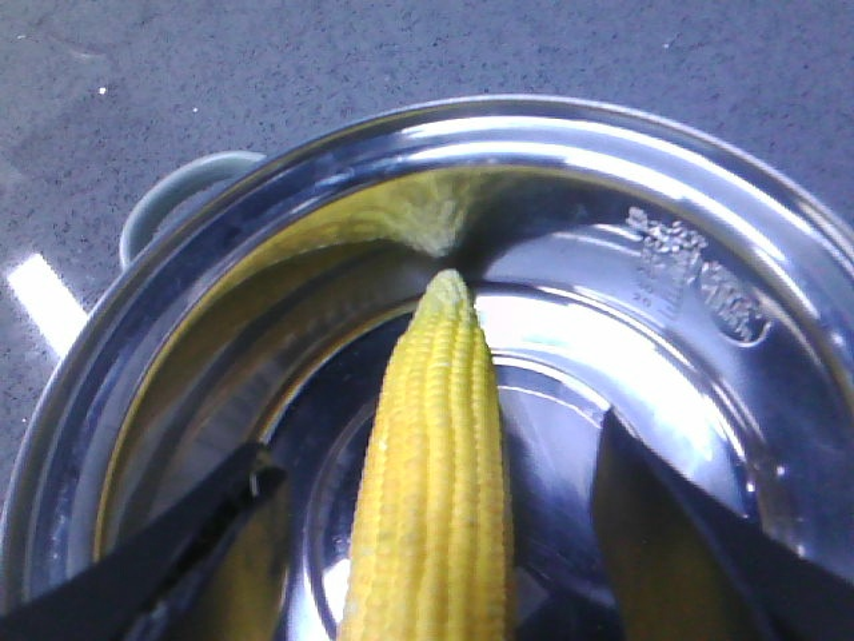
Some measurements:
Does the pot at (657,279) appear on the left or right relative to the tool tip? right
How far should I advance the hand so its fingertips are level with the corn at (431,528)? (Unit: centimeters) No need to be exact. about 5 centimeters
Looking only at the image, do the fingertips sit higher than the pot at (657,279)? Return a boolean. false
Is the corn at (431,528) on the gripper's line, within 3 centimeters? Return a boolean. false
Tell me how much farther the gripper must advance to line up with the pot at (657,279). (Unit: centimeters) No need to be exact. about 12 centimeters
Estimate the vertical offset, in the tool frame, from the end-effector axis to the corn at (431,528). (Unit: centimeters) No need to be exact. 5 centimeters down
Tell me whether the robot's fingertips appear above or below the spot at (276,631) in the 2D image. above
